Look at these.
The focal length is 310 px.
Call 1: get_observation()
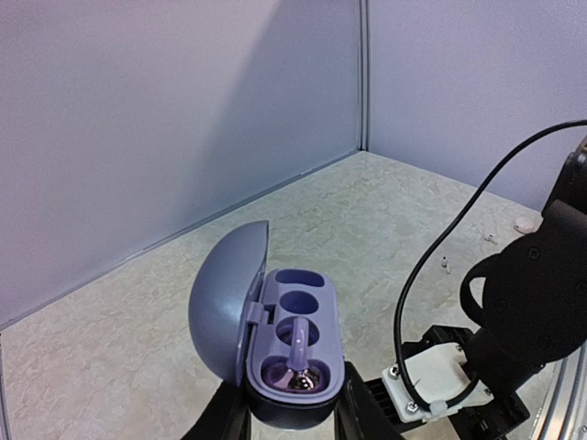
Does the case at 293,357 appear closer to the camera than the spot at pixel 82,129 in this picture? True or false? True.
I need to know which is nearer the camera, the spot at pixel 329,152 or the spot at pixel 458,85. spot at pixel 458,85
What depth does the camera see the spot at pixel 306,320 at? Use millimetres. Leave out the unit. 86
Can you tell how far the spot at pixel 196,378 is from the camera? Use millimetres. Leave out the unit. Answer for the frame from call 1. 363
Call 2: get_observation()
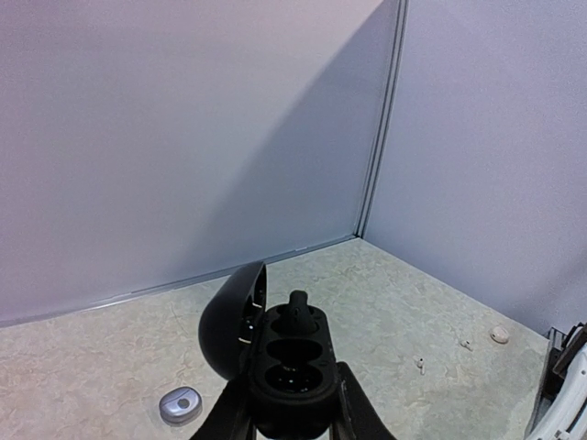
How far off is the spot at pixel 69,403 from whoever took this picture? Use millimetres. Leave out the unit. 318
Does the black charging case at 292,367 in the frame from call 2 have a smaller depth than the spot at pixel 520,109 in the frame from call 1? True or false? True.
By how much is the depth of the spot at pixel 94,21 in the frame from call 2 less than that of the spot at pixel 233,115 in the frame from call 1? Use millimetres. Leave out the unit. 298
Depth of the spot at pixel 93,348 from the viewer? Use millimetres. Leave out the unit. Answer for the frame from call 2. 430
